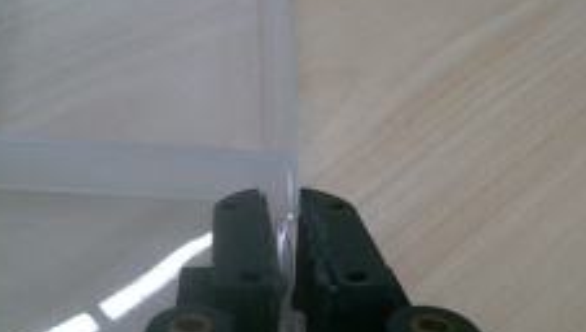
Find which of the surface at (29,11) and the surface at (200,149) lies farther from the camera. The surface at (29,11)
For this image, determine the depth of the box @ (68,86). 12.7 centimeters
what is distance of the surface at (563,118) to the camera 16.0 centimeters
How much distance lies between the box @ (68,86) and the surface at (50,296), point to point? 5.8 centimeters
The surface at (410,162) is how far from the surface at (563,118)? 4.9 centimeters
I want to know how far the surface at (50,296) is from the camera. 8.8 centimeters
